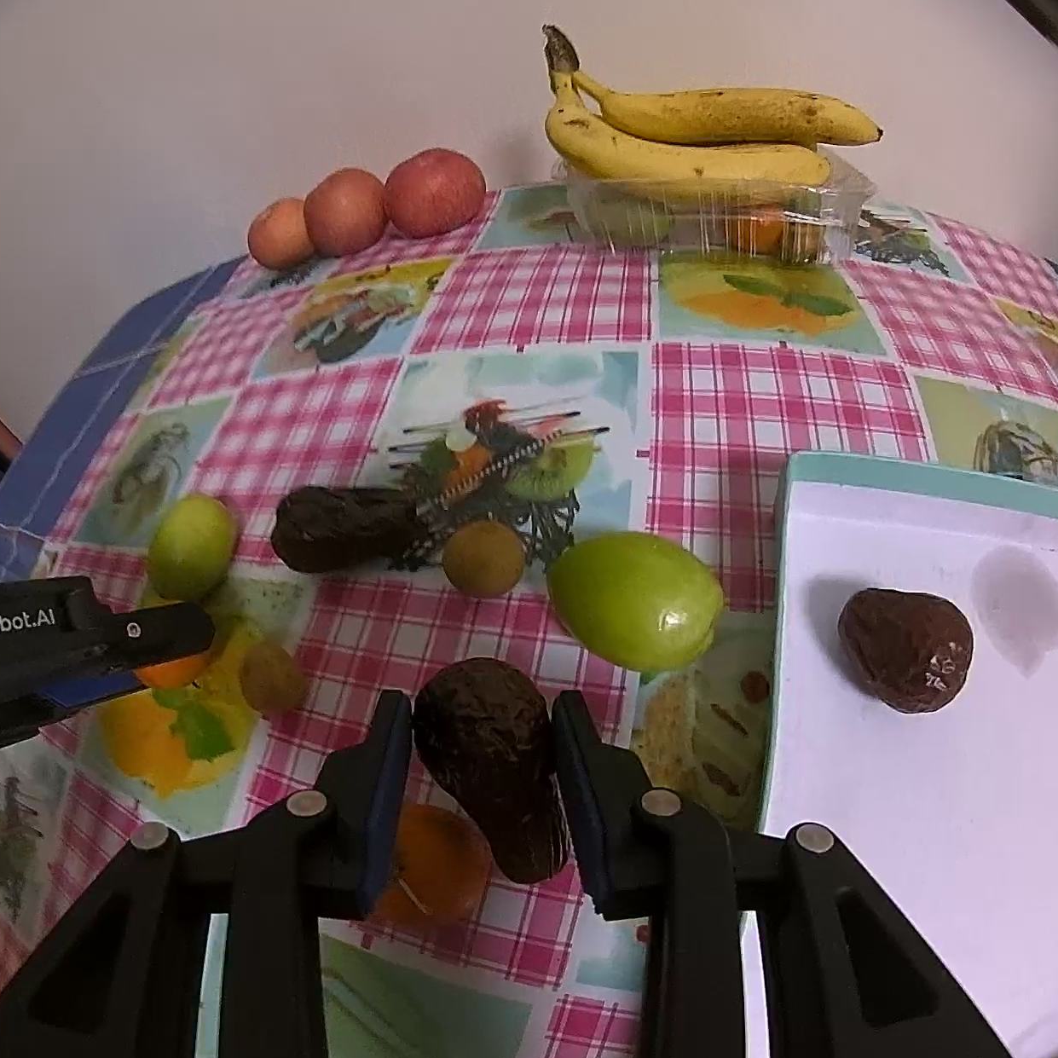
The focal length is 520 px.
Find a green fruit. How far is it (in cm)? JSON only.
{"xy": [641, 603], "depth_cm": 13.2}
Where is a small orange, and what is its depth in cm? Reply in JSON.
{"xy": [177, 672], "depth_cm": 17.2}
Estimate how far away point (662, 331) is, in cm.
21.4
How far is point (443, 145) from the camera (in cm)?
34.5
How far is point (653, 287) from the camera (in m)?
0.235
